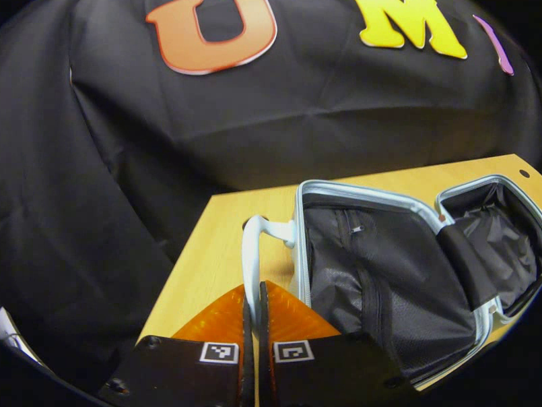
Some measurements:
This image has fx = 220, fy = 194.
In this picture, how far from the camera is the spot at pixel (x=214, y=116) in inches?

15.8

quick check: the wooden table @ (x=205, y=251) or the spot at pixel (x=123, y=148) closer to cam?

wooden table @ (x=205, y=251)

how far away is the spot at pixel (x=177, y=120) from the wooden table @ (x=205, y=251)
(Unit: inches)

12.5

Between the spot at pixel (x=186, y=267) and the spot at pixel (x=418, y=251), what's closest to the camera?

spot at pixel (x=418, y=251)

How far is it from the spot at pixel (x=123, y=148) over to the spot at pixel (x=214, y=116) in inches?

9.8

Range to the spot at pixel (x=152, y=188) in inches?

19.4

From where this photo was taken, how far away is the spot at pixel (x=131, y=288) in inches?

18.1

